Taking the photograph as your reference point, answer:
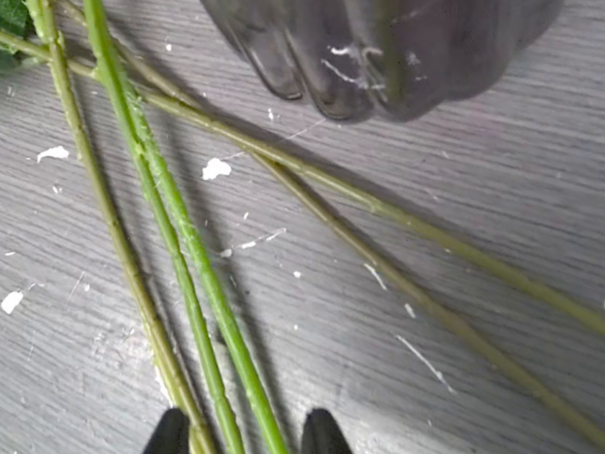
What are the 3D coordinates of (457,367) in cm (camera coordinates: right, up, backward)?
(4.4, -3.7, -15.4)

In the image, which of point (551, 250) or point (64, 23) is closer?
point (551, 250)

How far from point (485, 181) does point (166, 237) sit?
10.9 cm

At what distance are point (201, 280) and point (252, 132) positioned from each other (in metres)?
0.053

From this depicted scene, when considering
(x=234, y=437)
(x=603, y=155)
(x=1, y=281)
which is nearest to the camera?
(x=603, y=155)

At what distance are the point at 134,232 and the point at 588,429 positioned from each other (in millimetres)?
153

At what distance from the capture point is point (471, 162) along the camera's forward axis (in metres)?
0.151

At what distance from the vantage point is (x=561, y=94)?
0.145 meters

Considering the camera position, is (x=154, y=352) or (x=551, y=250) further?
(x=154, y=352)

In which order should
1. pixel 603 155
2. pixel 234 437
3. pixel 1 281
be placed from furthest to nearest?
pixel 1 281
pixel 234 437
pixel 603 155

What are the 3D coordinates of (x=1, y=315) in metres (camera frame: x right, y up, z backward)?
(-0.128, -0.035, -0.198)

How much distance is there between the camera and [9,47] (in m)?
0.186

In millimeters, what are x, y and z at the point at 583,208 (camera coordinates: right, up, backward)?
(78, 6, -145)

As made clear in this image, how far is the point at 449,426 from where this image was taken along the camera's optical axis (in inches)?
6.11

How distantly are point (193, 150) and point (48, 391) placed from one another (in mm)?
108

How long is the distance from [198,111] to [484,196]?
0.326 ft

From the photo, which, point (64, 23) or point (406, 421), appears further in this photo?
point (64, 23)

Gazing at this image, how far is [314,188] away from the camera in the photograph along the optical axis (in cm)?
16.3

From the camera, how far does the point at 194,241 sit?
0.166m

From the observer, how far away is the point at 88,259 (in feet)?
0.612

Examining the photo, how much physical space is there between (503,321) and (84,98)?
169 millimetres

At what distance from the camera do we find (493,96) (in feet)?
0.489

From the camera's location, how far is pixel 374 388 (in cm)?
16.0
